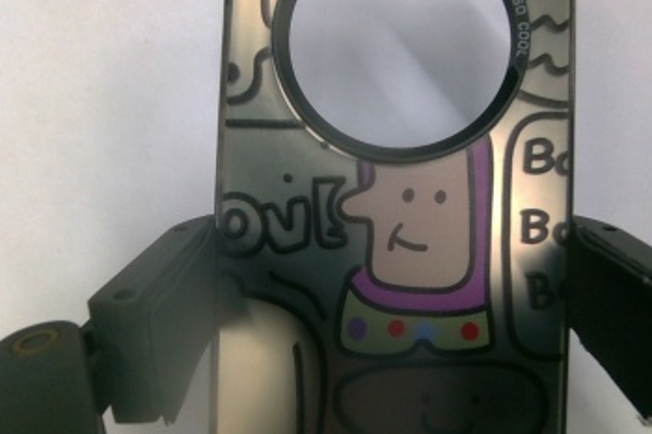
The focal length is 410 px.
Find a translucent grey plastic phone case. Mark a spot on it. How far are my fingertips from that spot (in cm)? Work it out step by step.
Where the fingertips would meet: pixel (381, 233), depth ≈ 11.2 cm
Translucent grey plastic phone case: pixel (392, 261), depth ≈ 7.7 cm
Ahead = object depth − fingertip depth = 7.7 − 11.2 = -3.5 cm
Right of the fingertips ≈ -0.1 cm
Down from the fingertips ≈ 0.3 cm
Total distance = √(ahead² + right² + down²) = √((-3.5)² + (-0.1)² + 0.3²) = 3.5 cm
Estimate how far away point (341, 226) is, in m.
0.08
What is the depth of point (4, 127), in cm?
13.0
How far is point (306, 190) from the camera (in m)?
0.08
